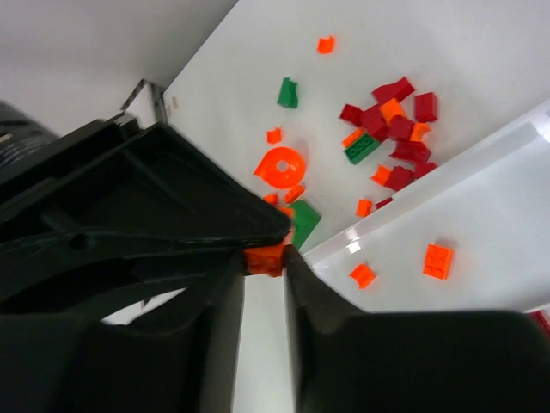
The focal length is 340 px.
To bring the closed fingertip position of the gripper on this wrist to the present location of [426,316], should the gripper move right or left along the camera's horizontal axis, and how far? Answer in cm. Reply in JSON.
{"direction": "right", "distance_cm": 2.0}

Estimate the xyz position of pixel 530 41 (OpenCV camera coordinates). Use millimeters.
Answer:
(189, -125, 250)

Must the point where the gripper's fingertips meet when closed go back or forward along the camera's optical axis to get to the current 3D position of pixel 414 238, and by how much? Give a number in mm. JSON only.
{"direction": "forward", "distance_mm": 133}

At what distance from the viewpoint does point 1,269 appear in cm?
11.8

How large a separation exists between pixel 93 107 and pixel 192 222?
26.48 inches

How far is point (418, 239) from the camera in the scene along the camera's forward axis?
0.279 meters

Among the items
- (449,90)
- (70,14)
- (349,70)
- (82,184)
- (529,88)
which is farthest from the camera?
(70,14)

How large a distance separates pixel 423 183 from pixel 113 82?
625mm

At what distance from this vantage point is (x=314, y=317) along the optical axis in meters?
0.072

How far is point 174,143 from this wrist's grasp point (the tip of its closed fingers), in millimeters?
68

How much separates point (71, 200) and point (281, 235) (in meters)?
0.087

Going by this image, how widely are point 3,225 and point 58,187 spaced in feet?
0.074

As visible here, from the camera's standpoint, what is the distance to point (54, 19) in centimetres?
52.1

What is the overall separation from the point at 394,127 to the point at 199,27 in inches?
18.85

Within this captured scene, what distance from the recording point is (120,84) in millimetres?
660

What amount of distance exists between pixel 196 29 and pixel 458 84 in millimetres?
503

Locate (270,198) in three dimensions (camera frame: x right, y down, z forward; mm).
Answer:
(-7, -12, 392)

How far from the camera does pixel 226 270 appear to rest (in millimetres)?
111

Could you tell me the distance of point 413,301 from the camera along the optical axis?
275mm

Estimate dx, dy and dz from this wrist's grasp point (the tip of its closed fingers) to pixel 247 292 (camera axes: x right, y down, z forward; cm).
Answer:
(-3.0, 7.9, 25.5)

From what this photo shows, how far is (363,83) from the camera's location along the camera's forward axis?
0.341 meters

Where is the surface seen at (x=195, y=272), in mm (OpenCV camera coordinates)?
(-37, 29, 155)

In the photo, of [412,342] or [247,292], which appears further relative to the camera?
[247,292]

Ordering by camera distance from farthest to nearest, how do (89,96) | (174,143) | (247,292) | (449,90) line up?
(89,96) → (247,292) → (449,90) → (174,143)

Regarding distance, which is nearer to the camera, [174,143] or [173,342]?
[173,342]

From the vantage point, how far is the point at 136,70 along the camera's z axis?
2.114 feet
